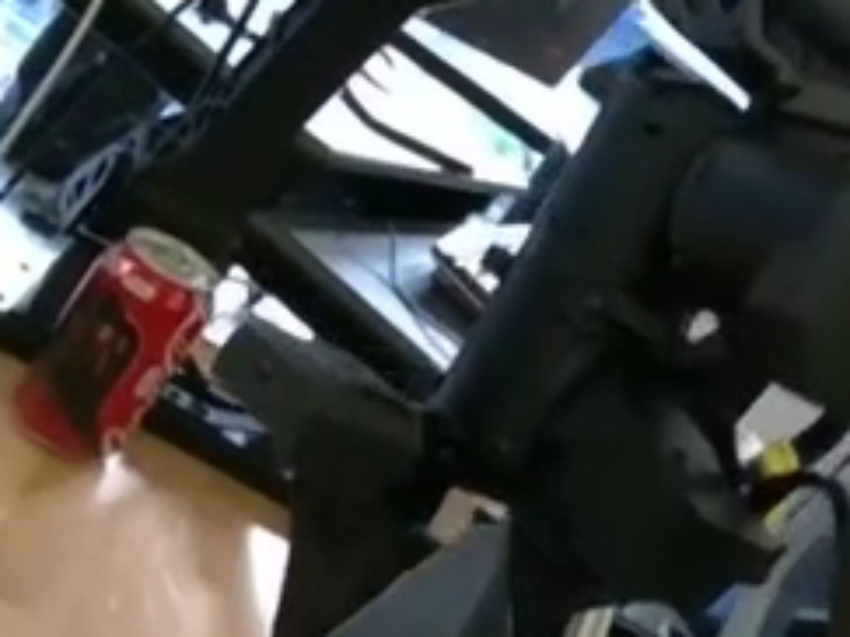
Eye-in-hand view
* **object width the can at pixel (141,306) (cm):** 6
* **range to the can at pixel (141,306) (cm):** 59
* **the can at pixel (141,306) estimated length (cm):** 13
